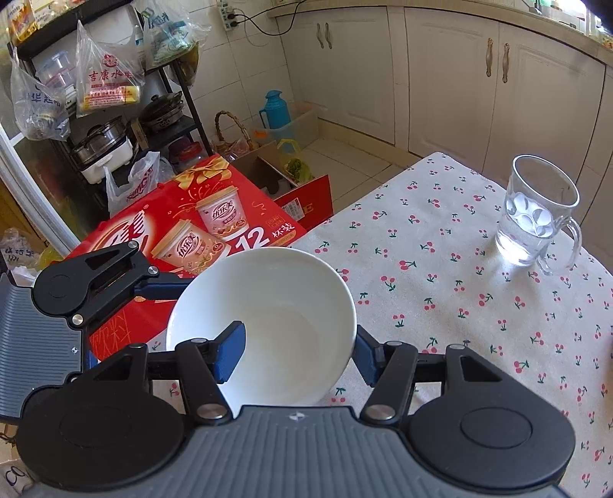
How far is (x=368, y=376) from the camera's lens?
0.100 metres

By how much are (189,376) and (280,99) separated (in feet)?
5.098

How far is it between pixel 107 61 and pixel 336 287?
3.673 feet

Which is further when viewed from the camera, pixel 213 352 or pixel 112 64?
pixel 112 64

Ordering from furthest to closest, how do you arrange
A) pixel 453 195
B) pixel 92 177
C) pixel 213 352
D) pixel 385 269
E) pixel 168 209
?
pixel 92 177 > pixel 168 209 > pixel 453 195 > pixel 385 269 > pixel 213 352

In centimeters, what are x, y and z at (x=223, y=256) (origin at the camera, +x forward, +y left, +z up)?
(36.3, 9.4, 0.9)

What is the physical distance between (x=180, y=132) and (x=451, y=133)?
1.135 metres

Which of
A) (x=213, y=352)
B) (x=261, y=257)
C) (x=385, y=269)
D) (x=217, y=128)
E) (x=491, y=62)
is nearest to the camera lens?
(x=213, y=352)

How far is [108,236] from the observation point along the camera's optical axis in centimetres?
45.5

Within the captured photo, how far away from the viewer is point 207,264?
0.360 meters

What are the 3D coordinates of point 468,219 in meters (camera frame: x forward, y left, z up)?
(0.292, -0.203, 0.051)

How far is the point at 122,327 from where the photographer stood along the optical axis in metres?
0.321

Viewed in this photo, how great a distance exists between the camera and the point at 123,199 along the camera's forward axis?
89.9cm

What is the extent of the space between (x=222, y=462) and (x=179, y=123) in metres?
1.387

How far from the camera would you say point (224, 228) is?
398mm

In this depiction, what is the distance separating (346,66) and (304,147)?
541 millimetres

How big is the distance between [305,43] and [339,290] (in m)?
1.576

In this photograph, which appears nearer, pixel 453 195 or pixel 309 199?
pixel 453 195

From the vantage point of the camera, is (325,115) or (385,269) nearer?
(385,269)

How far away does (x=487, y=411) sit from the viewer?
49 millimetres

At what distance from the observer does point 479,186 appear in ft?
1.059

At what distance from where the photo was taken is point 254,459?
0.139 feet

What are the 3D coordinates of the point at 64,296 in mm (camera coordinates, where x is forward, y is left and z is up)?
(130, 141, -20)
